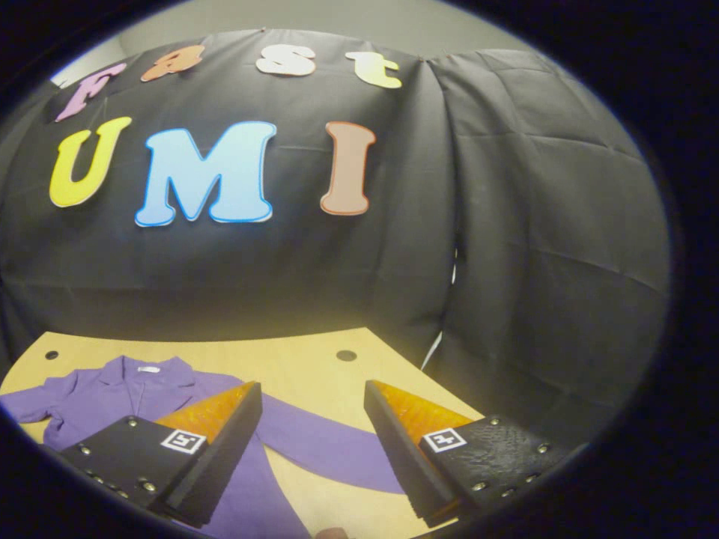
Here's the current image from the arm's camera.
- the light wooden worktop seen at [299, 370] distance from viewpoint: 19.0 in
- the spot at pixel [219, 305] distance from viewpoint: 21.0 in
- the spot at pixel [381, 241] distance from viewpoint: 27.8 in
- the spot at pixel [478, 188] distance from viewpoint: 25.4 in
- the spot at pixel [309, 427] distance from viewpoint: 12.5 in
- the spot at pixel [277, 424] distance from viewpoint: 12.2 in
